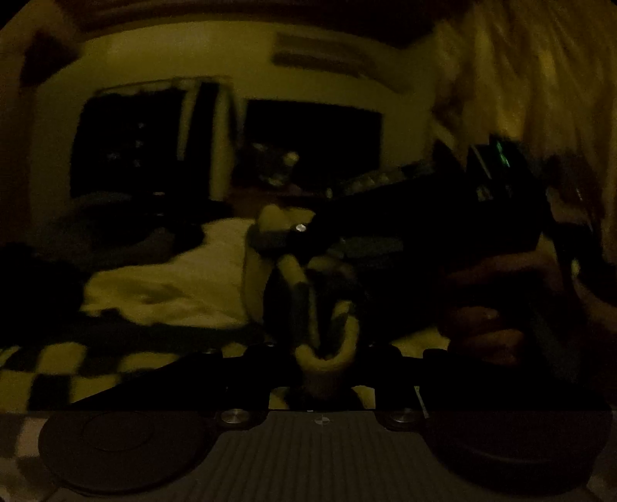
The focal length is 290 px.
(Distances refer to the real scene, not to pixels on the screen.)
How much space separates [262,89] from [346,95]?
704 mm

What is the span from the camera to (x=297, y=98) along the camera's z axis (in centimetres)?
202.1

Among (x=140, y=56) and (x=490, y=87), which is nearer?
(x=490, y=87)

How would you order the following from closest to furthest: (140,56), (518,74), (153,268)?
1. (153,268)
2. (518,74)
3. (140,56)

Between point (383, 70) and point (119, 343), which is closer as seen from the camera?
point (119, 343)

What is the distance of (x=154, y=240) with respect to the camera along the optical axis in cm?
71.1

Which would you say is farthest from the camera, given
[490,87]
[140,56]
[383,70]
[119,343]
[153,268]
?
[383,70]

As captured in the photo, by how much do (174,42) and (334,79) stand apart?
1409 mm

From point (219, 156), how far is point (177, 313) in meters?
1.684

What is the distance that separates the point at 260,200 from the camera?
1.896 meters

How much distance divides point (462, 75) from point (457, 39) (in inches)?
13.26

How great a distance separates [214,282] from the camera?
50.2 centimetres

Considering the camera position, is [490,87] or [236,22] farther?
[236,22]

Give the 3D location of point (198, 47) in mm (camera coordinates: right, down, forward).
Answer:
(-974, -1719, 1681)

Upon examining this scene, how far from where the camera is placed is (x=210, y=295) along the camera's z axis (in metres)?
0.465

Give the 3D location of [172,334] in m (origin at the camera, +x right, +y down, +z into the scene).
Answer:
(-0.171, 0.085, 0.299)

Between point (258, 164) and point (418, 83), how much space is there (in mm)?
1467

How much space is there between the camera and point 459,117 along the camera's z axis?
1.603m

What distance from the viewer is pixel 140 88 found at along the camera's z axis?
61.31 inches

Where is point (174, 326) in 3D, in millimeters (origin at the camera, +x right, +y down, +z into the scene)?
(-179, 79, 318)

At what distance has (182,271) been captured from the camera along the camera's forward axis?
1.611 feet

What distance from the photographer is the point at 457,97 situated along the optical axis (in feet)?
5.179

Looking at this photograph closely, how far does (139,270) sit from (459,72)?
2.137 metres
